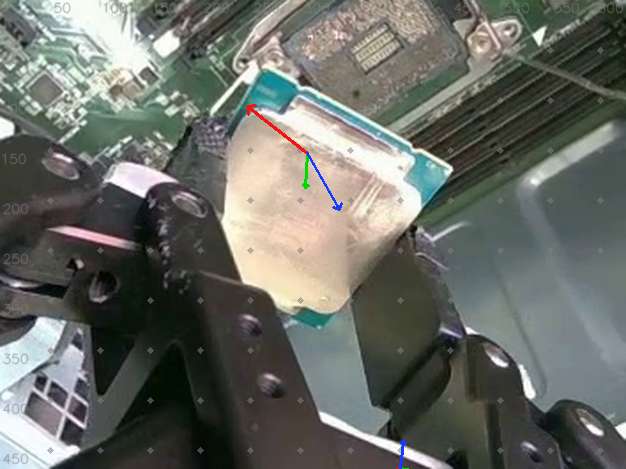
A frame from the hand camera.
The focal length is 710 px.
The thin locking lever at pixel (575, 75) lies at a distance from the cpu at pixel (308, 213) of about 20.1 cm.
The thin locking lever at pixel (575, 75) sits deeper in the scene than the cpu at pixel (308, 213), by 15.6 cm.
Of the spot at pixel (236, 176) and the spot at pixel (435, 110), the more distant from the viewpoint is the spot at pixel (435, 110).
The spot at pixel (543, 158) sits 32.6 cm from the camera.
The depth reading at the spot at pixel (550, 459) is 9.7 cm.
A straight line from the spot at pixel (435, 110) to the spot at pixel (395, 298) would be 18.2 cm long.
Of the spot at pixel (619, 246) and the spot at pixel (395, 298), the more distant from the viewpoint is the spot at pixel (619, 246).
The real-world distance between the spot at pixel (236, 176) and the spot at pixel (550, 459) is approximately 7.8 cm.
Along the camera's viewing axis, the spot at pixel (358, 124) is 14.0 cm out.
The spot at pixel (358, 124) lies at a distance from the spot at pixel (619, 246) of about 17.2 cm.
